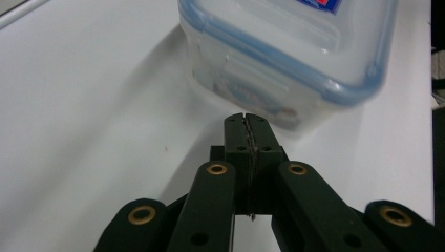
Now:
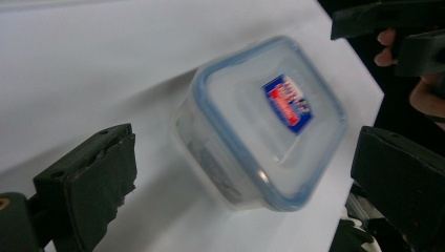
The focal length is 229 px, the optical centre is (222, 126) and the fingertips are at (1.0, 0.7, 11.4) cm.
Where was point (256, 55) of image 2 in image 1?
out of view
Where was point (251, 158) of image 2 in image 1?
[288, 58]
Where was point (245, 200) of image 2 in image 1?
[303, 117]
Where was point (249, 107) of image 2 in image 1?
[260, 6]
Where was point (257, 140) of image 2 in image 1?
[289, 37]
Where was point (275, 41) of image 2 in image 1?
out of view
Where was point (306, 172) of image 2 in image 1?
[368, 48]
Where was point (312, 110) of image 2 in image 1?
out of view
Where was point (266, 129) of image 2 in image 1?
[293, 22]
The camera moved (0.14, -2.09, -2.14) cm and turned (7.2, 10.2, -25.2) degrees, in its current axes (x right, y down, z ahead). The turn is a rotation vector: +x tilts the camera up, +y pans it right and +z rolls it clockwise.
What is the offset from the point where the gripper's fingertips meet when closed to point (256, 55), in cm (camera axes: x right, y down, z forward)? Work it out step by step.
In image 1: out of view, so can't triangulate
Depth by eye ~ 14.8 cm
Right of the camera = (x - centre x) * depth / focal length = (256 - 222) * 14.8 / 229 = 2.2 cm
Down from the camera = (y - centre y) * depth / focal length = (55 - 126) * 14.8 / 229 = -4.6 cm
From the fingertips = (right, down, depth) - fingertips = (2.2, -4.6, 14.8) - (1.0, 0.7, 11.4) = (1.2, -5.3, 3.4) cm
Between the fingers? no
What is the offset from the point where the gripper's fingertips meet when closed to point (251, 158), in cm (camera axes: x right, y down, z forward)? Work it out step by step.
In image 1: (288, 58)
Lens distortion: small
Without the rotation = (288, 58) rotated by (-7.2, -10.2, 25.2) degrees = (261, 113)
Shift in y = 113 - 158 = -45 px
Pixels from centre = 113 - 126 = -13 px
Depth = (focal length * move down - pixels from centre * move ahead) / shift = (229 * (-2.09) - (-13) * (-2.14)) / (-45) = (-478.61 - 27.82) / (-45) = -506.43 / (-45) = 11.3 cm
Right of the camera = (x - centre x) * depth / focal length = (251 - 222) * 11.3 / 229 = 1.4 cm
Down from the camera = (y - centre y) * depth / focal length = (158 - 126) * 11.3 / 229 = 1.6 cm
From the fingertips = (right, down, depth) - fingertips = (1.4, 1.6, 11.3) - (1.0, 0.7, 11.4) = (0.4, 0.9, -0.1) cm
Between the fingers? yes
